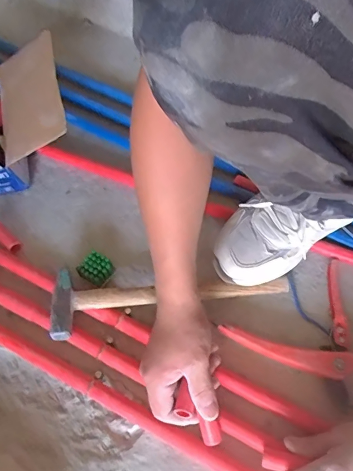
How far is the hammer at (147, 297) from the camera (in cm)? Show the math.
Opposite edges: (53, 291), (288, 291)
Real size across the view ≈ 30.8 cm
Size in the image = 288 - 53 = 235 px
Focal length ≈ 400 px
Distance = focal length · real size / size in the image = 400 · 30.8 / 235 = 52.4 cm
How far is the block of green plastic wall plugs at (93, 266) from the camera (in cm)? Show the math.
Opposite edges: (83, 258), (109, 279)
Real size across the view ≈ 4.6 cm
Size in the image = √((109 - 83)² + (279 - 258)²) = 33 px
Distance = focal length · real size / size in the image = 400 · 4.6 / 33 = 55.8 cm
